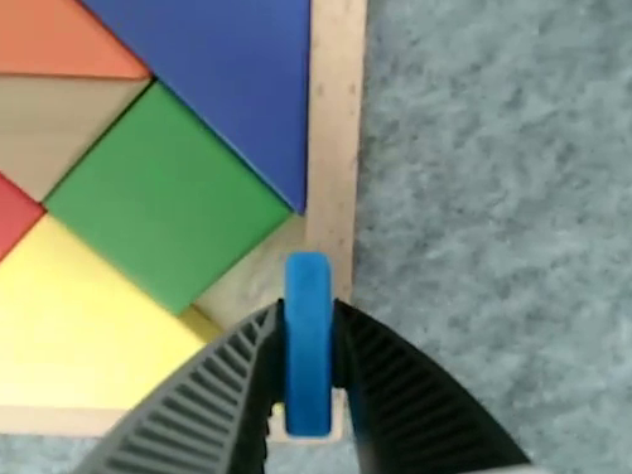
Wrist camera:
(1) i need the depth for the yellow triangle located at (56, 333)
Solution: 12.4 cm from the camera.
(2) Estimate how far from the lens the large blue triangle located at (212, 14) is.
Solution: 9.8 cm.
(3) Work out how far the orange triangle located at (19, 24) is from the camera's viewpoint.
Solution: It's about 9.8 cm away.
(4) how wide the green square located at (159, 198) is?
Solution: Around 3.4 cm, I'd say.
